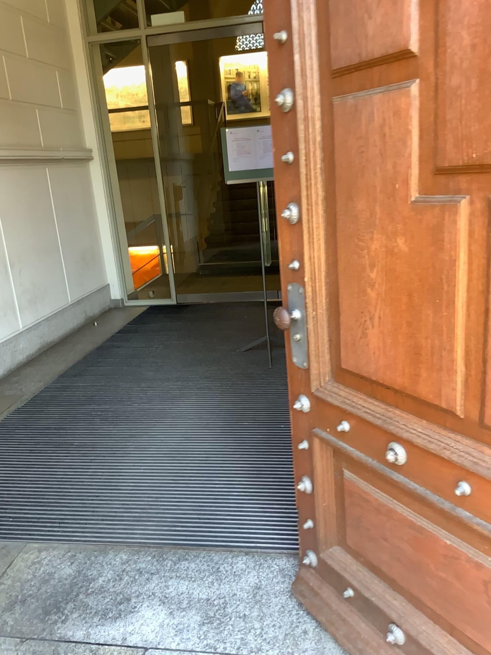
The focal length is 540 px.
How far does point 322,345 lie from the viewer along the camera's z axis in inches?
63.6

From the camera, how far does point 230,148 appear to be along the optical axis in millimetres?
4117

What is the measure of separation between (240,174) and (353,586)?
317cm

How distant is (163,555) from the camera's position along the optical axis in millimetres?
2227

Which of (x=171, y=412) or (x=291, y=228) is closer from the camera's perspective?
(x=291, y=228)

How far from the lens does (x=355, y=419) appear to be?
1.54m

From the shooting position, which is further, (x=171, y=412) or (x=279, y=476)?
(x=171, y=412)

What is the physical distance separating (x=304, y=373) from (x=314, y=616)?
0.85 metres

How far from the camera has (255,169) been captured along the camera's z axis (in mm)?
4164

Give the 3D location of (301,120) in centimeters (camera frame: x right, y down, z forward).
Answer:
(15, -53, 143)

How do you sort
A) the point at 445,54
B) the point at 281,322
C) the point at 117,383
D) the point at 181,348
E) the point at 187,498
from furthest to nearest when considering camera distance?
the point at 181,348 > the point at 117,383 > the point at 187,498 > the point at 281,322 > the point at 445,54

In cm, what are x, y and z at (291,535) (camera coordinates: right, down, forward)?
(20, 90, 228)

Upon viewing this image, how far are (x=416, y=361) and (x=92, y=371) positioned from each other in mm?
3495

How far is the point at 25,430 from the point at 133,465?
0.98 metres

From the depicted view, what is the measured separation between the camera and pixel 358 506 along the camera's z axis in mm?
1632

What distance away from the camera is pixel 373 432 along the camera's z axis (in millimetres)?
1484

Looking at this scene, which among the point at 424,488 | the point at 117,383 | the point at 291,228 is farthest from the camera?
the point at 117,383

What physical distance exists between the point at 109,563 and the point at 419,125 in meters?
1.98

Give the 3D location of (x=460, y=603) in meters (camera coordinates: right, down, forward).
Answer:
(0.54, 0.70, 1.34)

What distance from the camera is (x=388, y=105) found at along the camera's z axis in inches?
47.1

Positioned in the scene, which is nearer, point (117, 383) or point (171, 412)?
point (171, 412)

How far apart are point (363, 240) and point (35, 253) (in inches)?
165

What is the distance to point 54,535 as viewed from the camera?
7.87ft
